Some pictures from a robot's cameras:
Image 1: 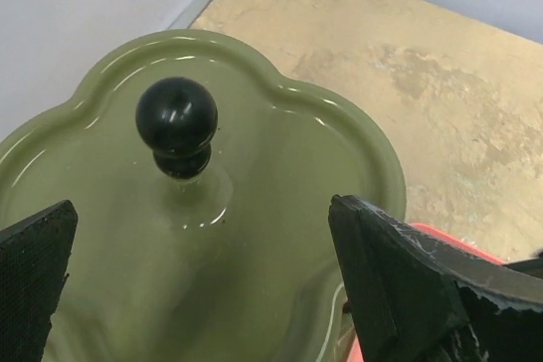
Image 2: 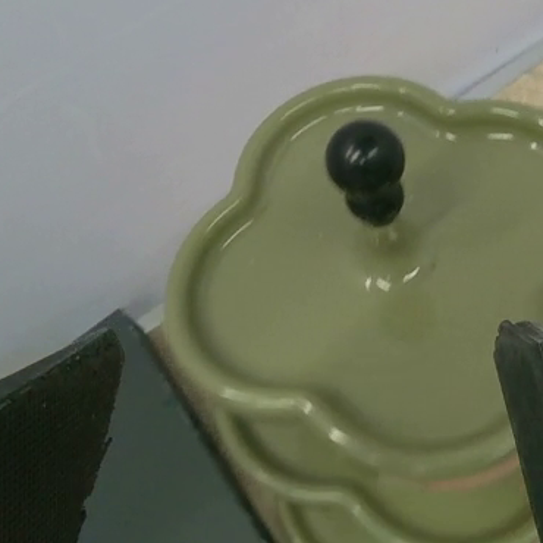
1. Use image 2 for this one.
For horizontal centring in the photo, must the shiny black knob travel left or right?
left
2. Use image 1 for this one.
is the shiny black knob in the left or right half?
left
